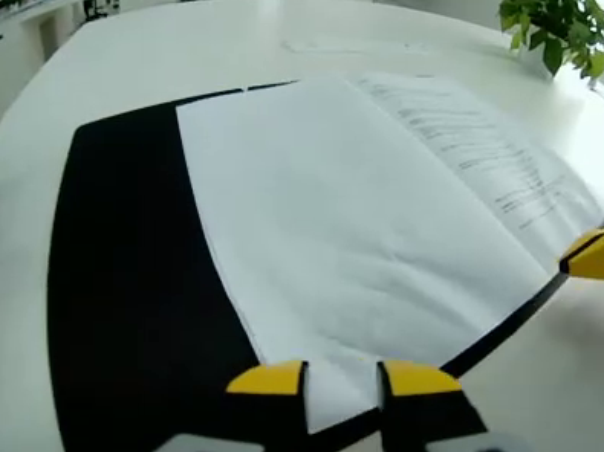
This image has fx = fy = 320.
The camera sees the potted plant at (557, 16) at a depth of 0.490 m.
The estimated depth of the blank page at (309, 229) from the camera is 0.191 m.
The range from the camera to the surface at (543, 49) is 0.559 m.
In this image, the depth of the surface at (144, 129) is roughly 0.259 m.
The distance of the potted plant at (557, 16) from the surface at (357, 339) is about 0.916 m.
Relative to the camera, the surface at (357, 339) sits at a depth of 0.147 m.
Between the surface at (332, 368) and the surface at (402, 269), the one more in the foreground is the surface at (332, 368).
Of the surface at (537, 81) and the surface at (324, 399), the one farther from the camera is the surface at (537, 81).
